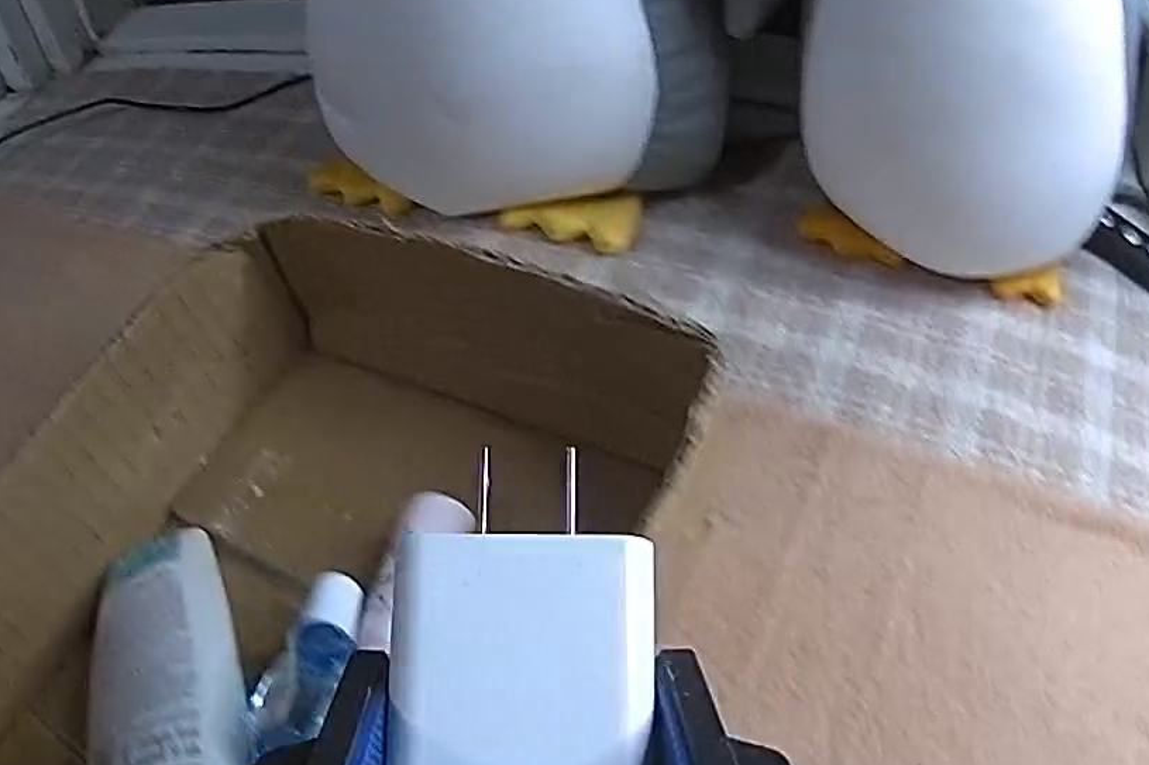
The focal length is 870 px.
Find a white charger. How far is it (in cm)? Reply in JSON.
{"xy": [526, 638], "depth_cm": 10.9}
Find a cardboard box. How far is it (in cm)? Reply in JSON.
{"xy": [306, 378], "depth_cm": 29.8}
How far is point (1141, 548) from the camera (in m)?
0.217
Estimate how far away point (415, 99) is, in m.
0.297
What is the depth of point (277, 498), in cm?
26.8
